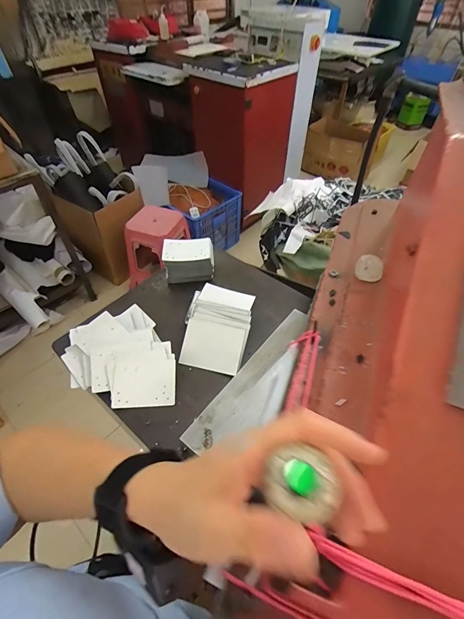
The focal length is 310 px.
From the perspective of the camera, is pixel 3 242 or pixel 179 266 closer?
pixel 179 266

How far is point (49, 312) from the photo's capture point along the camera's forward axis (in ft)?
5.824

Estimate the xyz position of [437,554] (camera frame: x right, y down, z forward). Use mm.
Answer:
(153, 182, 233)

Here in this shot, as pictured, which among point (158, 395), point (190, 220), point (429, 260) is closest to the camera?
point (429, 260)

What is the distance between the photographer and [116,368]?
524 millimetres

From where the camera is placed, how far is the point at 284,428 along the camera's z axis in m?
0.188

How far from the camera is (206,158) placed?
2.209 meters

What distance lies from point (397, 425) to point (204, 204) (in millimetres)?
2017

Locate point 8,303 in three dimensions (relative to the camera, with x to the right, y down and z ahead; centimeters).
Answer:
(-114.7, -3.2, 160.3)

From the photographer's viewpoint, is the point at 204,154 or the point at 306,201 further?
the point at 204,154

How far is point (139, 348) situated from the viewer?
54.5 cm

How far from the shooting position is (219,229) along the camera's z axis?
217.4 cm

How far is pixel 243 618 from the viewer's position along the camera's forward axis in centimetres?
26.7

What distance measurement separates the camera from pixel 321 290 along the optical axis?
519 millimetres

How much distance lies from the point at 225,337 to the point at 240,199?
179.5 centimetres

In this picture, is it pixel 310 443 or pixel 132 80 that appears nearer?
pixel 310 443

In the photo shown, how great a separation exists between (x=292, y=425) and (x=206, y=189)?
2201 millimetres

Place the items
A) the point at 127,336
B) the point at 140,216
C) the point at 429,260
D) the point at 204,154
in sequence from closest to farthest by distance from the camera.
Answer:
the point at 429,260 < the point at 127,336 < the point at 140,216 < the point at 204,154

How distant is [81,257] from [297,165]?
5.780ft

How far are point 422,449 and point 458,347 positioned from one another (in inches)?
3.56

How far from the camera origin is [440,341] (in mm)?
270

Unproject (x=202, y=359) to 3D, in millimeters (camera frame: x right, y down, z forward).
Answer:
(-52, 88, 556)

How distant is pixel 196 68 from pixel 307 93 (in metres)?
0.742
